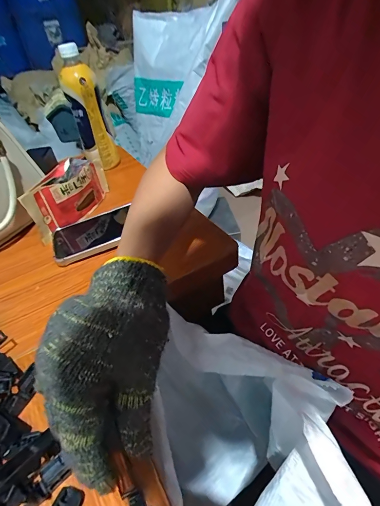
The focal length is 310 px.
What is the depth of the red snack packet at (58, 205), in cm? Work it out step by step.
Edge pixels: (31, 218), (102, 169)
Actual size ≈ 13.7 cm
Size in pixels = √((102 − 31)² + (218 − 169)²) = 86 px
Distance from the camera = focal length × actual size ÷ size in pixels = 310 × 13.7 ÷ 86 = 49.4 cm
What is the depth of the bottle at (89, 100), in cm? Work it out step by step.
Edge pixels: (67, 42), (105, 170)
Actual size ≈ 25.5 cm
Size in pixels = √((105 − 67)² + (170 − 42)²) = 134 px
Distance from the camera = focal length × actual size ÷ size in pixels = 310 × 25.5 ÷ 134 = 59.0 cm
